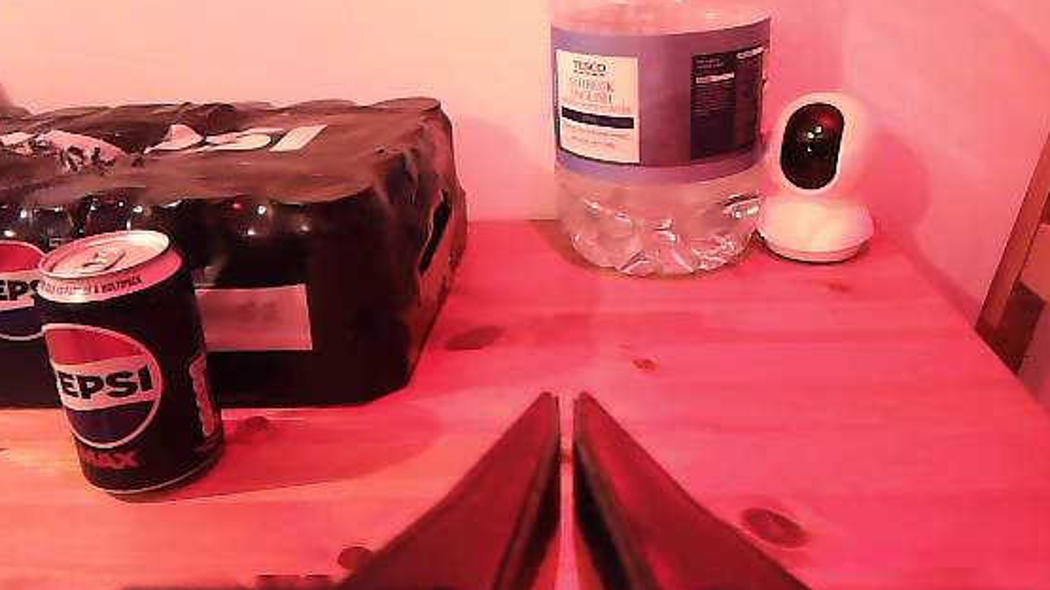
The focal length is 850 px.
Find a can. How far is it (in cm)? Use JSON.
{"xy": [125, 343], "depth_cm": 37.7}
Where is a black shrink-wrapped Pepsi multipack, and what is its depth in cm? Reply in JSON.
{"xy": [315, 216], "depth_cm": 44.0}
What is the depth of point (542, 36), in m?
0.668
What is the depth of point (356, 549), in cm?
37.0
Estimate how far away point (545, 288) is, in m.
0.611
